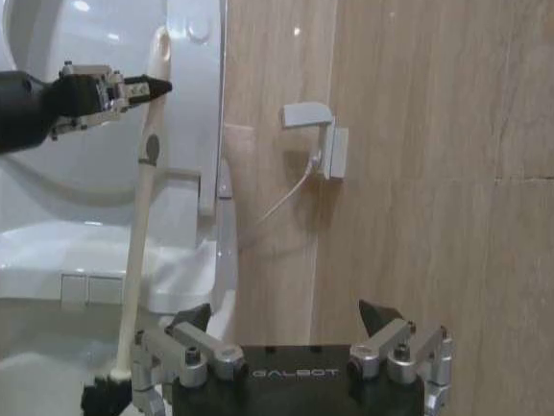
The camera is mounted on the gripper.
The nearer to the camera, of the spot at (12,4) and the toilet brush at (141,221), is the toilet brush at (141,221).
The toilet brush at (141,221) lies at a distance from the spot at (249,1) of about 61 centimeters.
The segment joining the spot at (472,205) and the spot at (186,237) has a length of 39 centimeters.
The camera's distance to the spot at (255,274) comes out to 86 centimeters.
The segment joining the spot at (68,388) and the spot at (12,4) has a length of 41 centimeters.
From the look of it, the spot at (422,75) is 48 centimeters from the camera.
